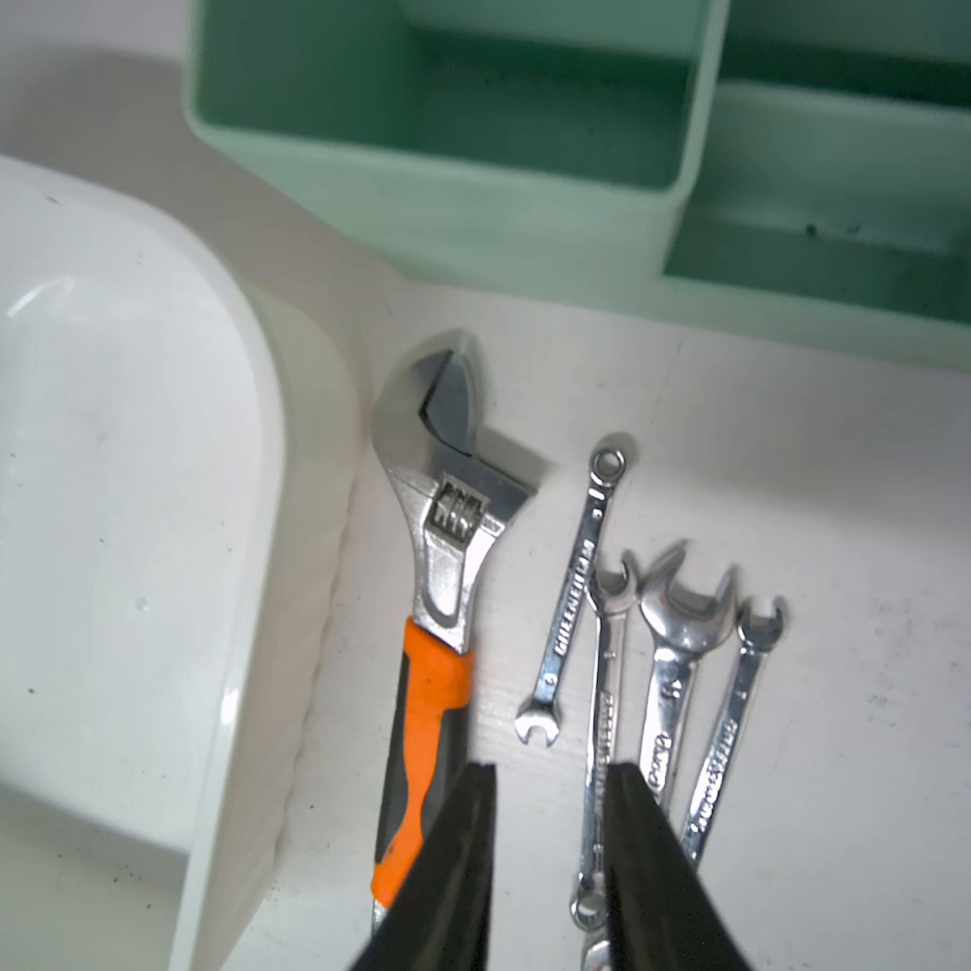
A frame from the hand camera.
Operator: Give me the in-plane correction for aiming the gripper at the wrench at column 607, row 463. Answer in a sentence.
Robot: Aligning the claw with the wrench at column 607, row 463 in the gripper's own frame takes 0.023 m right and 0.016 m up.
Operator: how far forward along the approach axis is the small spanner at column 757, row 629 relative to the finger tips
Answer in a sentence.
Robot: To be level with the small spanner at column 757, row 629, the gripper must still advance 0.073 m.
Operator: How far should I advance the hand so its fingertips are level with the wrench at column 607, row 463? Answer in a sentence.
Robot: The approach depth from the fingertips to the wrench at column 607, row 463 is about 0.095 m.
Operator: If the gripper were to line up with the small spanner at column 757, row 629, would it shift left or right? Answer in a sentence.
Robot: From the hand's current position, the small spanner at column 757, row 629 is to the right.
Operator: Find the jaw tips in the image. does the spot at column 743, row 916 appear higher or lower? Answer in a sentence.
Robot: In the image, the spot at column 743, row 916 appears lower than the jaw tips.
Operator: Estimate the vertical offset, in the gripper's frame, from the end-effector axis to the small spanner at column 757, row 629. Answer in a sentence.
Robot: For the arm to point straight at the small spanner at column 757, row 629, its up/down shift in gripper coordinates is 0.027 m down.
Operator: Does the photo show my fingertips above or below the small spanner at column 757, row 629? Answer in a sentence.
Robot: In the photo, the fingertips are below the small spanner at column 757, row 629.
